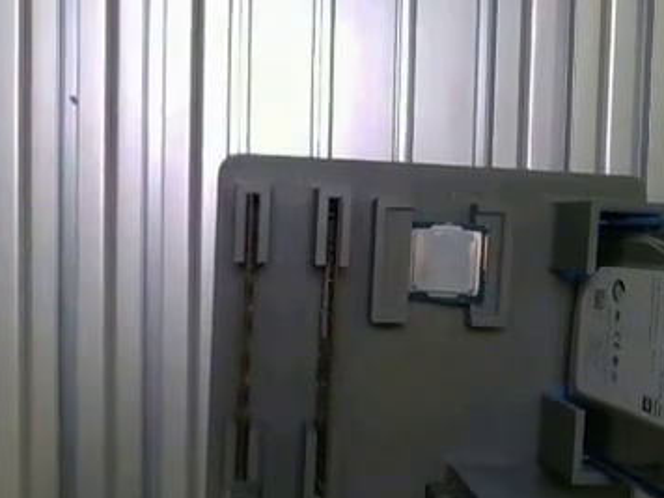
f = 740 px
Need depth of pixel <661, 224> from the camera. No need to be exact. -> 12 inches.
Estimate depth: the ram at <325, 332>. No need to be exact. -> 13 inches.
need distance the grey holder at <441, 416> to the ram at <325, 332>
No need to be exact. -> 3 inches.
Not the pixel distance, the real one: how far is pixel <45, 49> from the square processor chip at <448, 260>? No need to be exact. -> 8 inches.
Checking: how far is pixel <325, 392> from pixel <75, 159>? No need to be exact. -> 6 inches.
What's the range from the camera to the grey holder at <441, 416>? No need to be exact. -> 14 inches.
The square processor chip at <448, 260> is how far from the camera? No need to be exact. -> 13 inches.
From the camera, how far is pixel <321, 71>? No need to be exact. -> 14 inches.
